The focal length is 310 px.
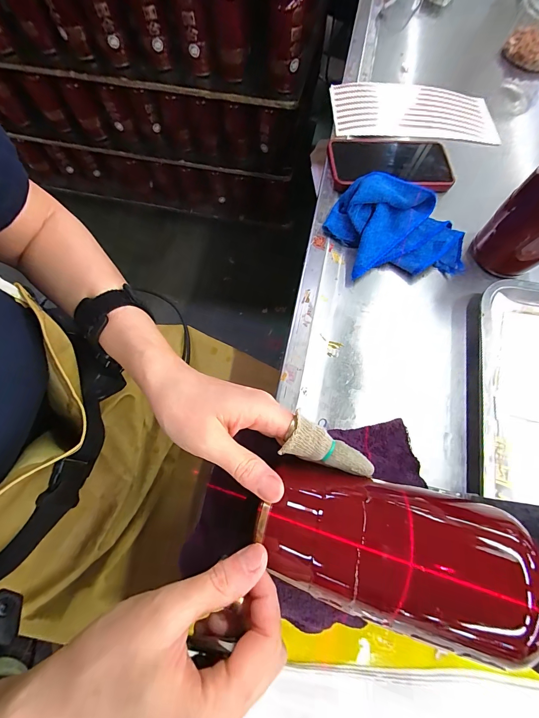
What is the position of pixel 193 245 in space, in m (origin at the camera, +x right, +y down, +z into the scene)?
(-0.297, -0.443, 1.220)

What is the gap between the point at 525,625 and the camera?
16.7cm

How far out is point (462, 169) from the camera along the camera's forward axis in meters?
0.482

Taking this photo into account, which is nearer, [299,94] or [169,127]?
[299,94]

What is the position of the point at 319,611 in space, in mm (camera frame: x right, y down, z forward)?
(37, 186, 230)

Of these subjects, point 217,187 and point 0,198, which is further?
point 217,187

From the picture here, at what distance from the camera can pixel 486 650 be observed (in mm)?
169

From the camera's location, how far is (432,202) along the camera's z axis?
38.5cm

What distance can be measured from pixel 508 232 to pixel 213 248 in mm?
1019

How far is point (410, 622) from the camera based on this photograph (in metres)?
0.182

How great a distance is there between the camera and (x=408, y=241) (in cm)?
38.1

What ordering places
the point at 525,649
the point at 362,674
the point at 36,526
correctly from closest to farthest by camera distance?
the point at 525,649 → the point at 362,674 → the point at 36,526

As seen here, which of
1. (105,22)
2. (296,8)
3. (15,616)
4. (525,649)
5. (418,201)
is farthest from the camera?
(105,22)

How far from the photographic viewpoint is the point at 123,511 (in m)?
0.365

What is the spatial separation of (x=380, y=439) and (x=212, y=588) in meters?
0.202

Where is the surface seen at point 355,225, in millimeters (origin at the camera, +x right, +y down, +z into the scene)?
(105, -164, 384)

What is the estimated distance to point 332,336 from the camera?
0.354 metres

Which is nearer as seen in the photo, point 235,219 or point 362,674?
point 362,674

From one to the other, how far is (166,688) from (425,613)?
143 mm

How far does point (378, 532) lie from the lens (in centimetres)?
20.0

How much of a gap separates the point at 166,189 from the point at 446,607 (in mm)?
1273

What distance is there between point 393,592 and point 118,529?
0.305 m

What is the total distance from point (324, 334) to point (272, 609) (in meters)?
0.252
